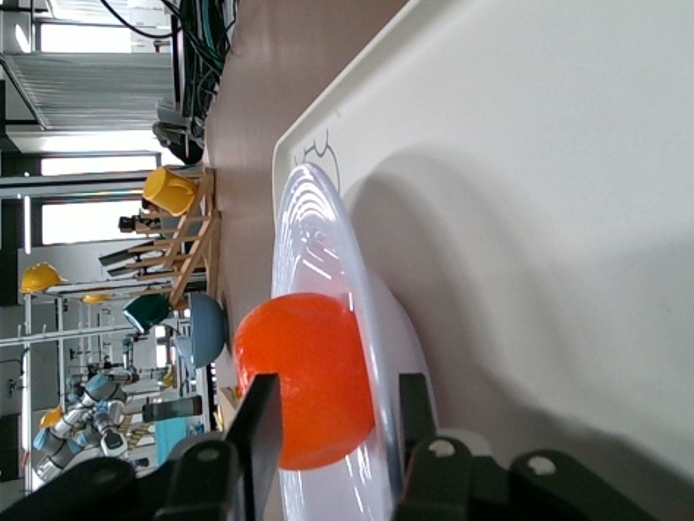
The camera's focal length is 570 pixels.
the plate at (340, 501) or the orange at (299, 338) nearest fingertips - the orange
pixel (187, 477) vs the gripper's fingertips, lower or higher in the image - lower
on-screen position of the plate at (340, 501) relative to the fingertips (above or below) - below
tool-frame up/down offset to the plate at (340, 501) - down by 10.0 cm
